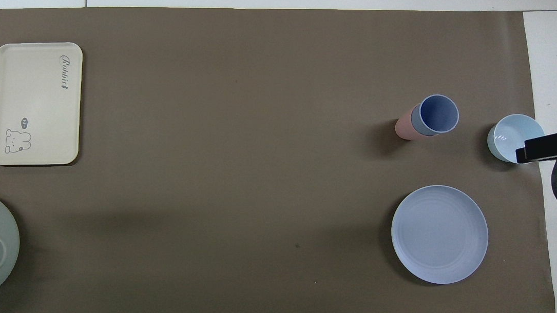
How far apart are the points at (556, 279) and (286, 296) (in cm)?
62.9
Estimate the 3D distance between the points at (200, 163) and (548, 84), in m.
0.886
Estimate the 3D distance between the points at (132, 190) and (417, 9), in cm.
85.4
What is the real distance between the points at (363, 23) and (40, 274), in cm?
99.6
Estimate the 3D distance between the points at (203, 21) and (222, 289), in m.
0.660
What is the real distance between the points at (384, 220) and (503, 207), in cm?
28.9
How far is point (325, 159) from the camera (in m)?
0.853
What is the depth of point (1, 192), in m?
0.845
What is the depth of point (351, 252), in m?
0.838
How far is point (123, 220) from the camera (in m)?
0.845
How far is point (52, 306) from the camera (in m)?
0.812
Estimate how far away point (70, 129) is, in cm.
85.8
